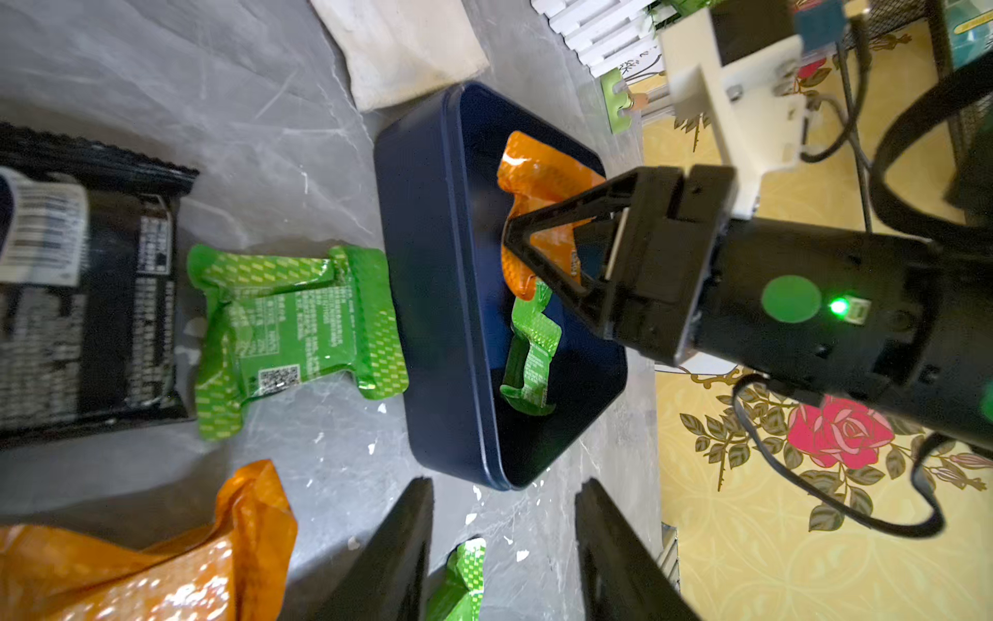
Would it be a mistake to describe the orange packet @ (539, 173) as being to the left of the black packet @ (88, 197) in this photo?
yes

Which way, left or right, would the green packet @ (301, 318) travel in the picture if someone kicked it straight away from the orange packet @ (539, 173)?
left

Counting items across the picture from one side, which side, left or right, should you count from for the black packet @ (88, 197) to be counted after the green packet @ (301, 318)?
right

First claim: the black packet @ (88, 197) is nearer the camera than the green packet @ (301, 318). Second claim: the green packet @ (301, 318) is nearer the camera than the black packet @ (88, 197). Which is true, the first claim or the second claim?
the first claim

